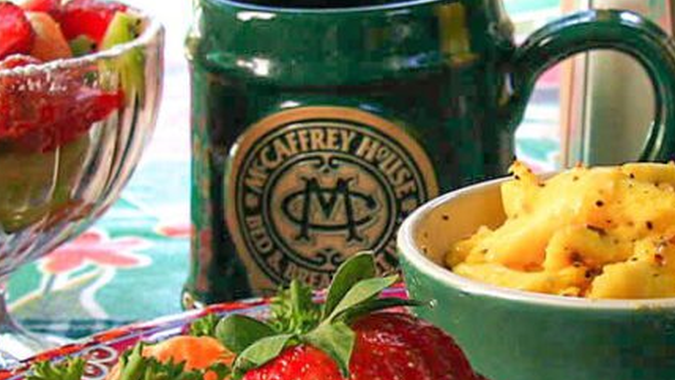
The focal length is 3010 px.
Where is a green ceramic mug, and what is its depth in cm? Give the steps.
Location: (369, 100)
Endpoints: (194, 163), (641, 18)
Size in the image = sqrt((641 - 194)**2 + (163 - 18)**2) = 470 px
Actual size ~ 11.6 cm
Distance = focal length * actual size / size in the image = 3010 * 11.6 / 470 = 74.3 cm
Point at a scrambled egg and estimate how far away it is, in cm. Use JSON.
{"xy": [641, 234], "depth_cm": 66.5}
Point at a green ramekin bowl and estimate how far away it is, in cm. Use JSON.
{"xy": [656, 360], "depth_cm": 64.2}
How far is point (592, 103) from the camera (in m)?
0.841
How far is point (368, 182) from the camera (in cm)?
74.1
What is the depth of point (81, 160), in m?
0.766
